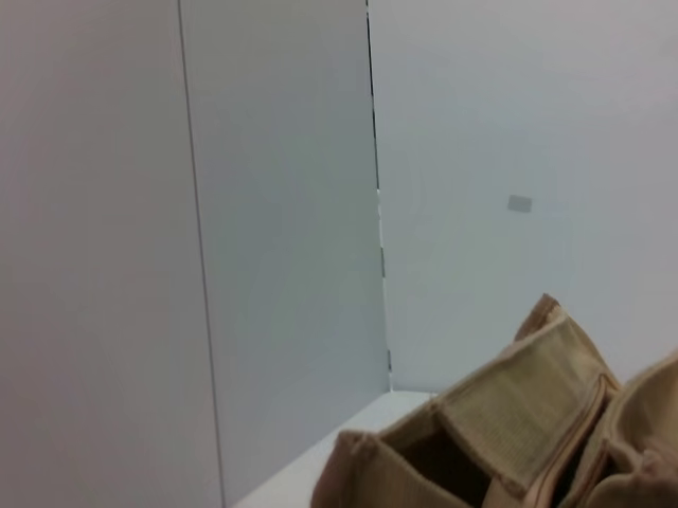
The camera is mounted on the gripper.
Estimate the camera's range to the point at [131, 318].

Approximately 0.498m.

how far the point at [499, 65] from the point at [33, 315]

About 0.640m, straight-line.

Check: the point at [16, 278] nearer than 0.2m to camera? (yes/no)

No.

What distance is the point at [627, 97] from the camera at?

About 0.775m from the camera.

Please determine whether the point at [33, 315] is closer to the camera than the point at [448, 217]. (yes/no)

Yes.

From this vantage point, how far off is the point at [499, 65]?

Close to 0.828m.

